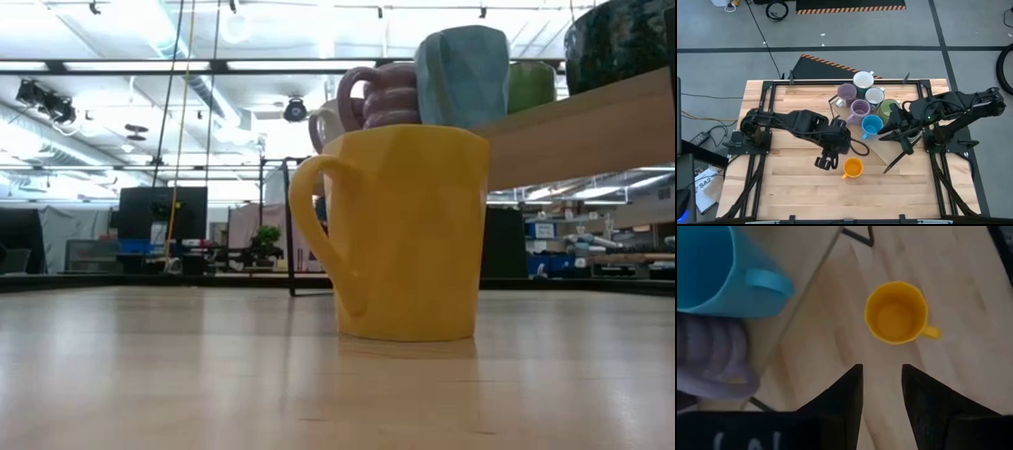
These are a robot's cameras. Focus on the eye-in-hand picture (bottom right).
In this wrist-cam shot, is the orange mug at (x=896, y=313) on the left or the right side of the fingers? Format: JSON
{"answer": "right"}
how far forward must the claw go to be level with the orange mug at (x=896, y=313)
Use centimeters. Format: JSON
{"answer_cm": 27.1}
